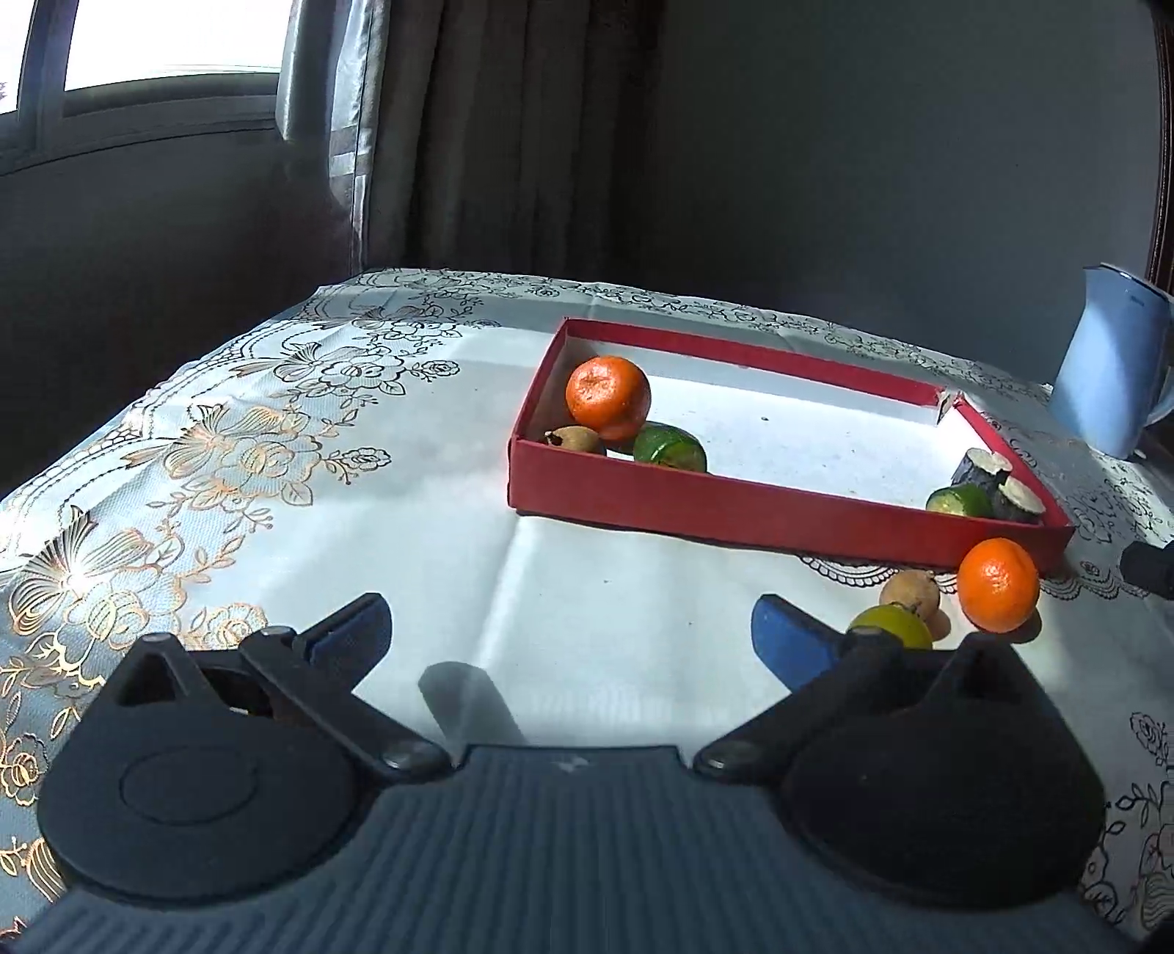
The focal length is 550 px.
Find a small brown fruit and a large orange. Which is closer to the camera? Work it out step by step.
Small brown fruit: pixel (915, 588), depth ≈ 18.1 cm
Large orange: pixel (609, 395), depth ≈ 28.9 cm
Compare the depths: 18.1 < 28.9
Closer to the camera: small brown fruit
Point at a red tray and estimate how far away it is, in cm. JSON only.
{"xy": [552, 481], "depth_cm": 22.3}
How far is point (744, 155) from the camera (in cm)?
113.9
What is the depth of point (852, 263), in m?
1.166
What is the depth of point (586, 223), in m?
1.127
